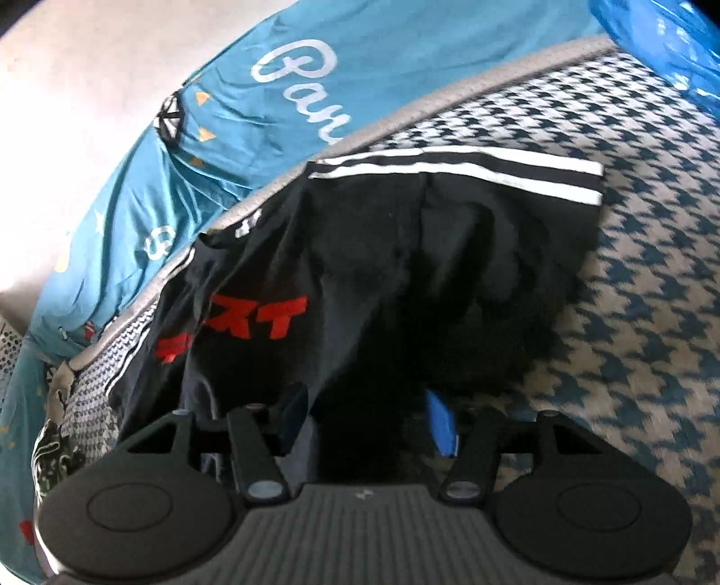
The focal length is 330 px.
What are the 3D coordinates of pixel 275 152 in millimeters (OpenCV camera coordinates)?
(-96, -175, 331)

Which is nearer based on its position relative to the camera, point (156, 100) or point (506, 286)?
point (506, 286)

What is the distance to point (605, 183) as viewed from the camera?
0.155 meters

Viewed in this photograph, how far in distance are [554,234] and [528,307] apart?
0.047 meters

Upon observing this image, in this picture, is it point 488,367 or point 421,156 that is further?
point 421,156

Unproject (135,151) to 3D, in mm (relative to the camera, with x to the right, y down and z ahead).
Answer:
(-297, -209, 327)

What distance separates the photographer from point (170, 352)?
0.947 ft

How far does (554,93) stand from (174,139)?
40.4 centimetres

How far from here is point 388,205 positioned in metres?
0.227

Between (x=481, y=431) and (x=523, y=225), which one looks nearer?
(x=481, y=431)

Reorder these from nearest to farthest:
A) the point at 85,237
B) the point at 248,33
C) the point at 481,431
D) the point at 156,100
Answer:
the point at 481,431 → the point at 248,33 → the point at 156,100 → the point at 85,237

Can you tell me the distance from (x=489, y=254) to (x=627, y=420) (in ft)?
0.365

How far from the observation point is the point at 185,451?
2.58 inches

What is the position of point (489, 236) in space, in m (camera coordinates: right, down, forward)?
(0.070, -0.042, 0.174)

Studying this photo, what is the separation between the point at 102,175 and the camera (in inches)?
15.70

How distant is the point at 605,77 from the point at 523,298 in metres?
0.249

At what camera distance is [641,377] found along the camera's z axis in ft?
0.356

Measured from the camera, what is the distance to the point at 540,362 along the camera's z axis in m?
0.140

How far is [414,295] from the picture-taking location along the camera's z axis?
0.570 feet

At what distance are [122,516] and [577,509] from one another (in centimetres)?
8.3

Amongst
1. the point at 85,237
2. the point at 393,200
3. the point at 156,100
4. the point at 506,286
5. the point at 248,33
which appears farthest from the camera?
the point at 85,237

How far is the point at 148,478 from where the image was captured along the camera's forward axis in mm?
52

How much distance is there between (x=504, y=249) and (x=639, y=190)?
10.2cm
